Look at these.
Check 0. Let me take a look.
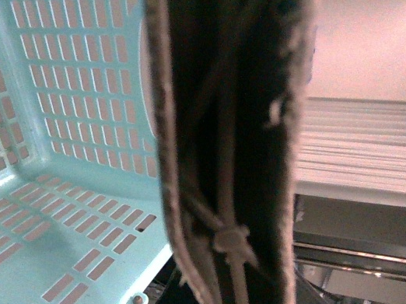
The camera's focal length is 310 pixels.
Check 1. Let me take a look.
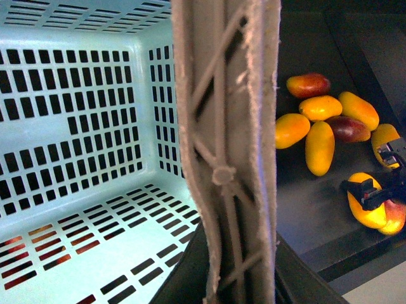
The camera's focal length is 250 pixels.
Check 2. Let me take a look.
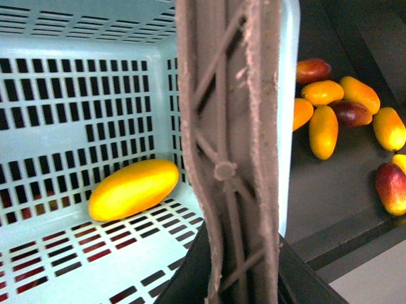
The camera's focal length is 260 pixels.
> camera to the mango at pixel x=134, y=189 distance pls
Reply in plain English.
Along the camera's viewing axis, the mango at pixel x=134, y=189 is 303 millimeters out.
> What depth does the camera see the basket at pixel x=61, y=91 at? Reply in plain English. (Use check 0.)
The camera is separated from the basket at pixel x=61, y=91 by 303 millimeters.
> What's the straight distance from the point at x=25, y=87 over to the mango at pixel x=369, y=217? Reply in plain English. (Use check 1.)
distance from the point at x=25, y=87 to the mango at pixel x=369, y=217 is roughly 610 millimeters
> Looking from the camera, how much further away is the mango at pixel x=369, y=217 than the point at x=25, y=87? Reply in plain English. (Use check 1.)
The mango at pixel x=369, y=217 is more remote from the camera than the point at x=25, y=87 by 247 millimeters.
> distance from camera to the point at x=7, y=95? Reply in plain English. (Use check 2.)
The z-distance from the camera to the point at x=7, y=95 is 257 millimeters.
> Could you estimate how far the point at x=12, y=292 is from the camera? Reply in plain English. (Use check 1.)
The camera is separated from the point at x=12, y=292 by 219 millimeters.
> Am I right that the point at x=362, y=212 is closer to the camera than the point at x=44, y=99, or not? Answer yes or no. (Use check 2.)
no
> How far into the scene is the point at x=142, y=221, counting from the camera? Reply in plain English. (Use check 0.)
The estimated depth of the point at x=142, y=221 from the camera is 274 millimeters.
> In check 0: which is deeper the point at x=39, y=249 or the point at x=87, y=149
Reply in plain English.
Comparing the point at x=87, y=149 and the point at x=39, y=249, the more distant object is the point at x=87, y=149.
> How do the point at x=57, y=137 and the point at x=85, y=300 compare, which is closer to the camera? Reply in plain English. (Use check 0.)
Looking at the point at x=57, y=137 and the point at x=85, y=300, what sits nearer the lens is the point at x=85, y=300.
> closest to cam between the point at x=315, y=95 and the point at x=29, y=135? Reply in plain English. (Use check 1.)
In the comparison between the point at x=315, y=95 and the point at x=29, y=135, the closer to the camera is the point at x=29, y=135.
